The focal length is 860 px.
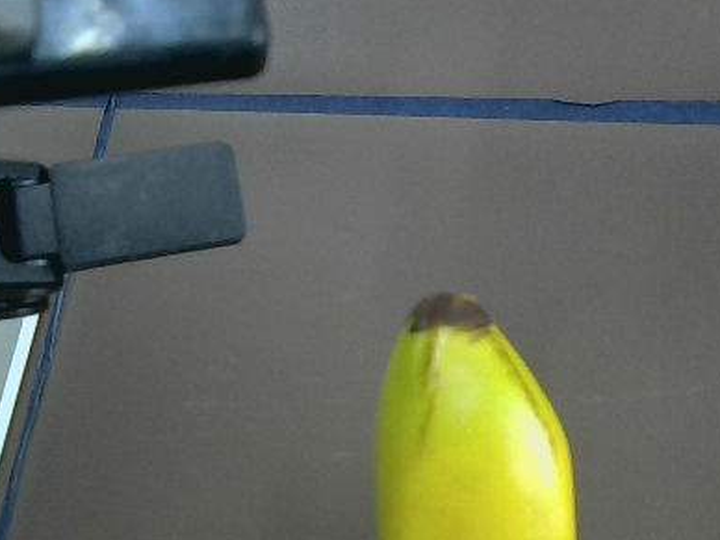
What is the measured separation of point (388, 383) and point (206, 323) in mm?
343

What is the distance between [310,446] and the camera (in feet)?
1.333

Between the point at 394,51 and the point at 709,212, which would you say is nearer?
the point at 709,212

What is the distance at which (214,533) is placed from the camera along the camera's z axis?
42.6cm

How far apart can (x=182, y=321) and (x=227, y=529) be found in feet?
0.365

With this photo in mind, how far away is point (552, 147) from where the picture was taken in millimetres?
370

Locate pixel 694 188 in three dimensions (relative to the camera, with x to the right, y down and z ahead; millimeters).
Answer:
(133, -32, 335)

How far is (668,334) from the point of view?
32.9 centimetres

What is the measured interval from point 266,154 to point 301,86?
0.134 ft

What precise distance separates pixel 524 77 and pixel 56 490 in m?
0.337

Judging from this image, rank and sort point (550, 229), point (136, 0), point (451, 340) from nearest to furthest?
1. point (136, 0)
2. point (451, 340)
3. point (550, 229)

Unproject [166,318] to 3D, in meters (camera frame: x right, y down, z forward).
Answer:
(-0.105, 0.026, 0.470)

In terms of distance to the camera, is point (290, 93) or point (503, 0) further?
point (290, 93)

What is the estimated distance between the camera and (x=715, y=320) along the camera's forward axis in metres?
0.321

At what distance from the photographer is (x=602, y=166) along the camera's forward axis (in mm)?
356

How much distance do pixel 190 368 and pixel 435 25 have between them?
8.50 inches

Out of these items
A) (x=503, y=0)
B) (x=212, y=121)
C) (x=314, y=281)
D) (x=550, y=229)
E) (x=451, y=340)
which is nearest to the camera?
(x=451, y=340)

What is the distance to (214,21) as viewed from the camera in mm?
95

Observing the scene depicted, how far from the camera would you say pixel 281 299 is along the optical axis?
0.432 meters

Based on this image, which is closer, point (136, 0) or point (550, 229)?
point (136, 0)

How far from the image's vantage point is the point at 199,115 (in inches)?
19.20

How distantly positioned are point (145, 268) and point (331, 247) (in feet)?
0.408

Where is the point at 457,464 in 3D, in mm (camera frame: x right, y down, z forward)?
(13, 25, 111)
